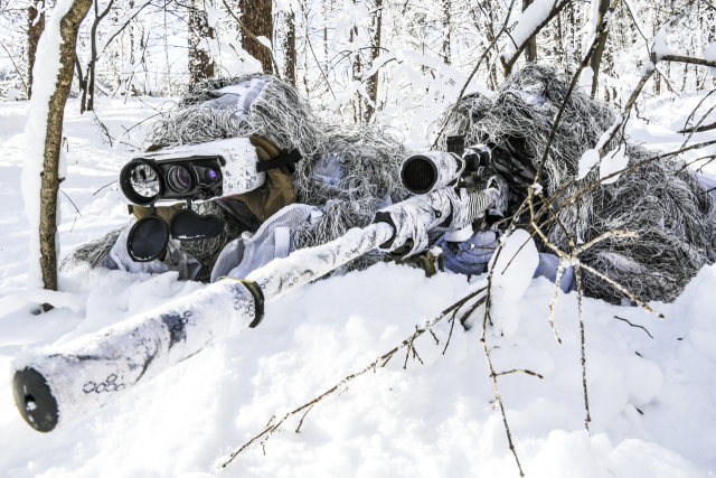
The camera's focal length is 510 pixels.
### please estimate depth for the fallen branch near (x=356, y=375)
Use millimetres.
The camera sees the fallen branch near (x=356, y=375) at a depth of 553 millimetres.

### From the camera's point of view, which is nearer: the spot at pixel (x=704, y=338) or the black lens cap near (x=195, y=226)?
Looking at the spot at pixel (x=704, y=338) and the black lens cap near (x=195, y=226), what sits nearer the lens is the spot at pixel (x=704, y=338).

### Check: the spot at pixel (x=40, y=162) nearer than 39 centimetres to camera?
no

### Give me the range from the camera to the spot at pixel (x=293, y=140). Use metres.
Looking through the camera, the spot at pixel (x=293, y=140) is about 1.100 metres away.

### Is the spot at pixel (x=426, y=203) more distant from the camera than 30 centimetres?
yes

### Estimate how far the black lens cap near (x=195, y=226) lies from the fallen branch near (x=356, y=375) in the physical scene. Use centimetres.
The fallen branch near (x=356, y=375) and the black lens cap near (x=195, y=226) sit about 40.2 centimetres from each other.

